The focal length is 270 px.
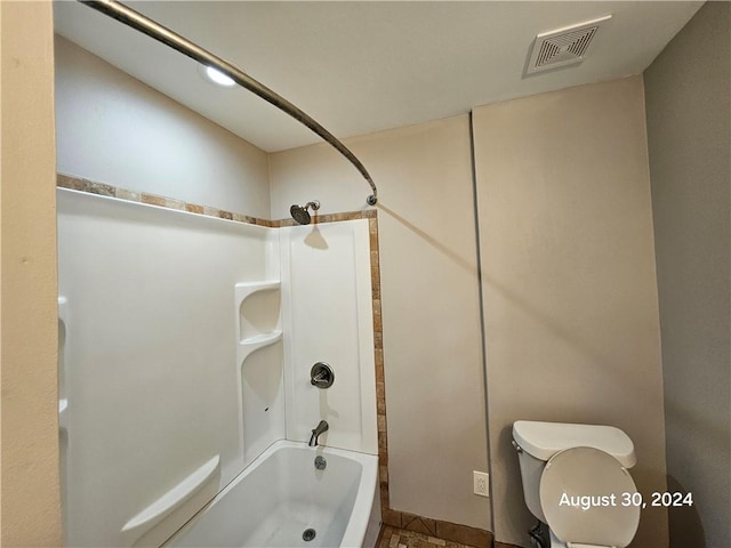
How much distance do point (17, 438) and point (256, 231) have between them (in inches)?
54.9

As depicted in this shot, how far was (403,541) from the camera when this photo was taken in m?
1.43

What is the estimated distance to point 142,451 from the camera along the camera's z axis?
102cm

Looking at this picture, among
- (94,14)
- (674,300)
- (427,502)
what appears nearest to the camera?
(94,14)

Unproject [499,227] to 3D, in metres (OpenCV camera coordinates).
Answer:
(0.66, -0.23, 1.34)

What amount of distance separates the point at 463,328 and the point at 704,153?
1066 mm

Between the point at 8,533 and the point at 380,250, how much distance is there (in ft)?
4.69

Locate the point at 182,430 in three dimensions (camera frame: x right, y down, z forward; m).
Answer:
(-0.79, 0.68, 1.16)

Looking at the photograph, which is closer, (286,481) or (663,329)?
(663,329)

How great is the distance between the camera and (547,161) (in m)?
1.28

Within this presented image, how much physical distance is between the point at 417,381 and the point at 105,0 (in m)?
1.67

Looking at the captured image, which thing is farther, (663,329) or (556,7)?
(663,329)

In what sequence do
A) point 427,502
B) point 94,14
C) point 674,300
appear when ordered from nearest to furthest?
1. point 94,14
2. point 674,300
3. point 427,502

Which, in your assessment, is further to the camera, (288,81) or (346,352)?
(346,352)

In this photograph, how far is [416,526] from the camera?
1.48m

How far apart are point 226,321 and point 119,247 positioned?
0.57 m

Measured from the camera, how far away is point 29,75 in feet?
1.29

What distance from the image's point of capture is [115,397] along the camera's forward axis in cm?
95

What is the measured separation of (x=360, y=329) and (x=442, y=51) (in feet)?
4.41

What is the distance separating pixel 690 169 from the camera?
958 mm

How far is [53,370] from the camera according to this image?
404mm

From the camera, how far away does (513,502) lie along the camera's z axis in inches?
51.3

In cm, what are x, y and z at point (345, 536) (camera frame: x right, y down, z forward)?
(-8, 107, 110)
